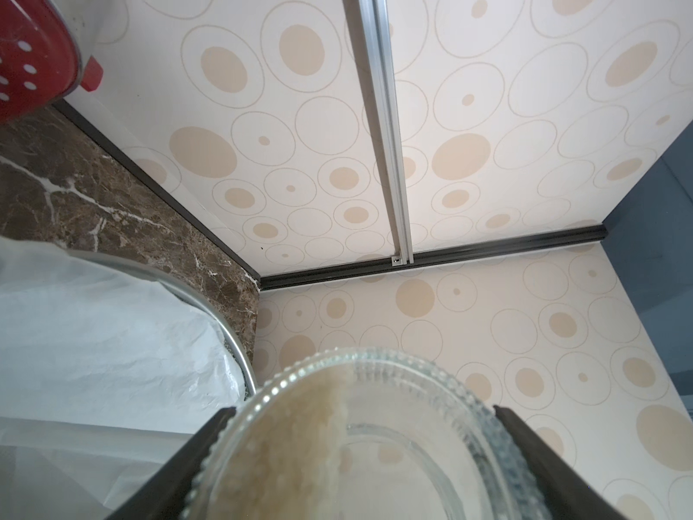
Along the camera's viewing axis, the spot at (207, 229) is 67 centimetres out.
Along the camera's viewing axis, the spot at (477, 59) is 39 centimetres out.
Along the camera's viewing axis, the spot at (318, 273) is 87 centimetres out.
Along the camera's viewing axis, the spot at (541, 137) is 50 centimetres out.
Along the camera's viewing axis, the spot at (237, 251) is 78 centimetres out.
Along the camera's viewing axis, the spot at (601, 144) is 52 centimetres out.
